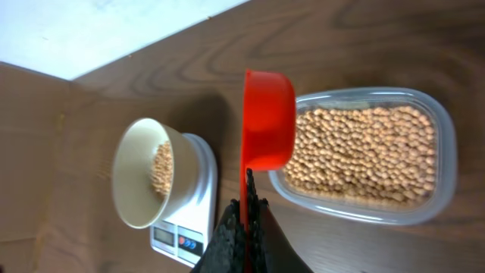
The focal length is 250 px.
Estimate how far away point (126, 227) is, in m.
0.562
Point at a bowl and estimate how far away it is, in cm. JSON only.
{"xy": [142, 205], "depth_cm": 41.9}
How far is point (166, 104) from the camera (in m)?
0.538
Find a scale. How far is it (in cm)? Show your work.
Pixel: (180, 232)
Endpoints: (171, 257), (210, 148)
Apparent size = sqrt((210 - 171)^2 + (257 - 148)^2) = 116 px
Physical size: about 20.8 cm
Distance from the camera = focal length * physical size / apparent size = 250 * 20.8 / 116 = 44.8 cm
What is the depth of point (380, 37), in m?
0.293
